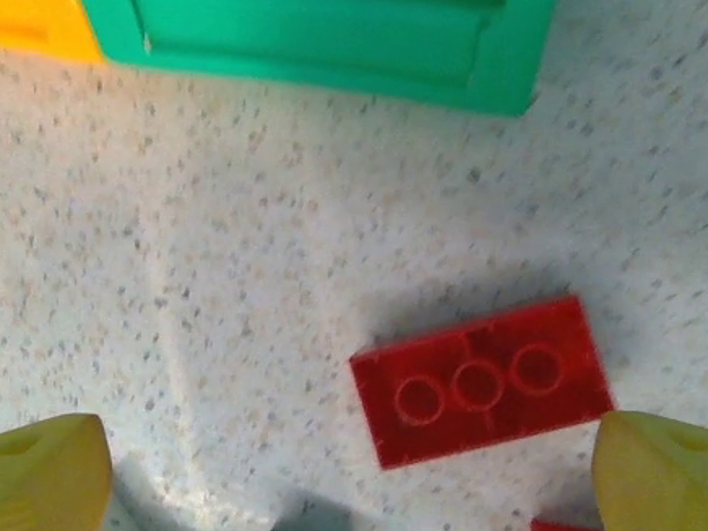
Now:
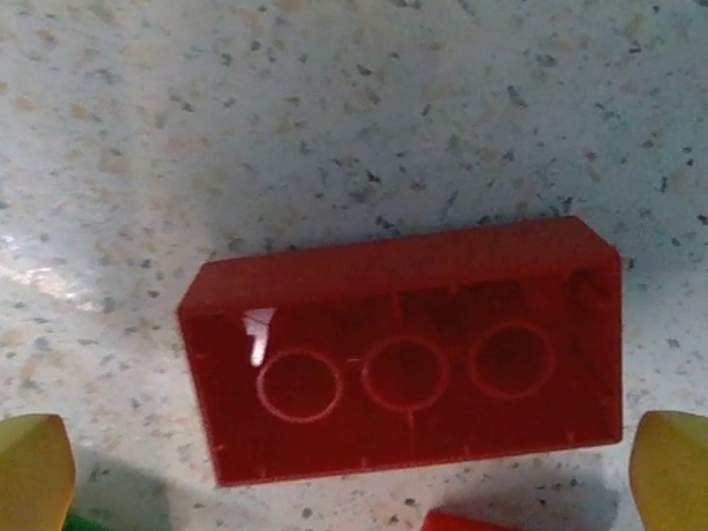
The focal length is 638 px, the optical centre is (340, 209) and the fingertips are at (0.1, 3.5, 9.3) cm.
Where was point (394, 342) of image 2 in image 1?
[467, 366]
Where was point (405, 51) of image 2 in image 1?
[454, 215]
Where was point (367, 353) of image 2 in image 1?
[454, 374]
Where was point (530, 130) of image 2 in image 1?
[533, 247]
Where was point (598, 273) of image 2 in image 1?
[572, 310]
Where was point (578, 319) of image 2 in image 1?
[572, 340]
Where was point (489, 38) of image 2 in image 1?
[498, 201]
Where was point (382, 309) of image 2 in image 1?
[458, 349]
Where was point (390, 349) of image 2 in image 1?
[466, 372]
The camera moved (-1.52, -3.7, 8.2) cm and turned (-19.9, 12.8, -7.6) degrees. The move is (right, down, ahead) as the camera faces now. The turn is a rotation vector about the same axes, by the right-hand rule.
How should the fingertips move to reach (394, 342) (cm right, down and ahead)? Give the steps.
Same point in image 1: (467, 366)
Lens distortion: small
Without the rotation = (467, 366) rotated by (19.9, -12.8, 7.6) degrees = (314, 146)
Shift in y = 146 - 342 = -196 px
Pixels from centre = 146 - 209 = -63 px
Depth = (focal length · move down - pixels from centre · move ahead) / shift = (638 · (-3.7) - (-63) · 8.2) / (-196) = (-2360.6 - (-516.6)) / (-196) = -1844 / (-196) = 9.4 cm
Right of the camera = (x - centre x) · depth / focal length = (394 - 340) · 9.4 / 638 = 0.8 cm
Down from the camera = (y - centre y) · depth / focal length = (342 - 209) · 9.4 / 638 = 2.0 cm
From the fingertips = (right, down, depth) - fingertips = (0.8, 2.0, 9.4) - (0.1, 3.5, 9.3) = (0.7, -1.5, 0.1) cm
Between the fingers? maybe
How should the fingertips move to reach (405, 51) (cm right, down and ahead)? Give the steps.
Same point in image 1: (454, 215)
Lens distortion: small
Without the rotation = (454, 215) rotated by (19.9, -12.8, 7.6) degrees = (325, -7)
Shift in x = 325 - 405 = -80 px
Pixels from centre = 325 - 340 = -15 px
Depth = (focal length · move right - pixels from centre · move ahead) / shift = (638 · (-1.52) - (-15) · 8.2) / (-80) = (-969.76 - (-123)) / (-80) = -846.76 / (-80) = 10.6 cm
Right of the camera = (x - centre x) · depth / focal length = (405 - 340) · 10.6 / 638 = 1.1 cm
Down from the camera = (y - centre y) · depth / focal length = (51 - 209) · 10.6 / 638 = -2.6 cm
From the fingertips = (right, down, depth) - fingertips = (1.1, -2.6, 10.6) - (0.1, 3.5, 9.3) = (1.0, -6.1, 1.3) cm
Between the fingers? no
